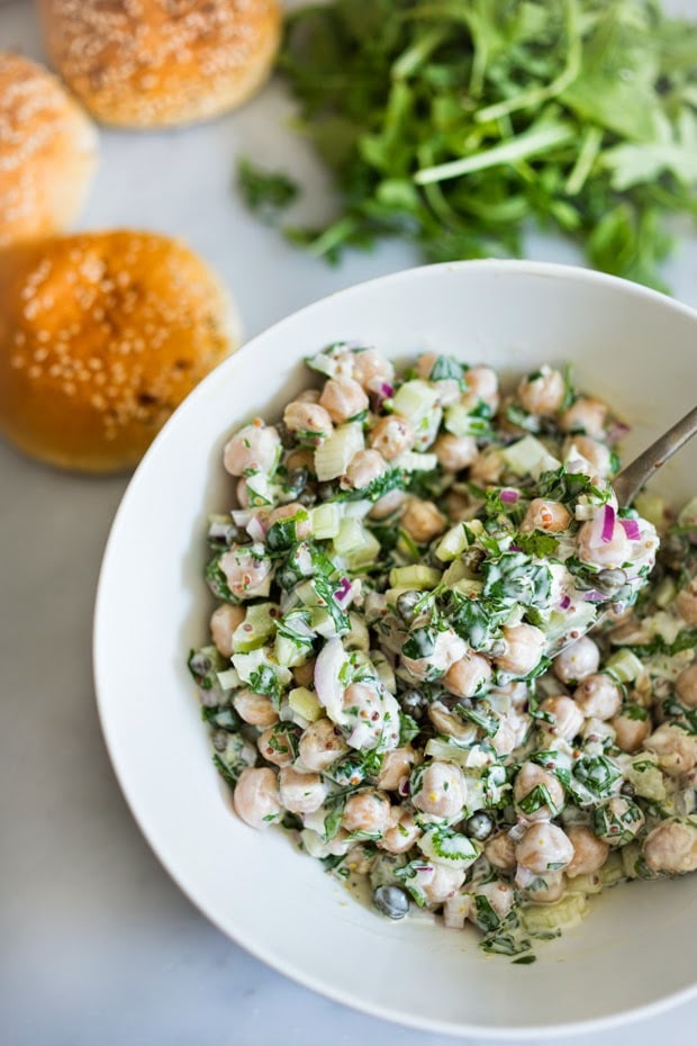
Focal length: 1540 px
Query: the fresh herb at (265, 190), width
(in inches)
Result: 0.5 inches
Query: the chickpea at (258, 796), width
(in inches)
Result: 0.4 inches
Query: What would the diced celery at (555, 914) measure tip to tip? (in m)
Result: 0.013 metres
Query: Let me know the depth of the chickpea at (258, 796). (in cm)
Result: 30.3 centimetres
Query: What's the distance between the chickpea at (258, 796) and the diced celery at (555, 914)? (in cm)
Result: 6.3 centimetres
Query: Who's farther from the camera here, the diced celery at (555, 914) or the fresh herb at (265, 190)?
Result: the fresh herb
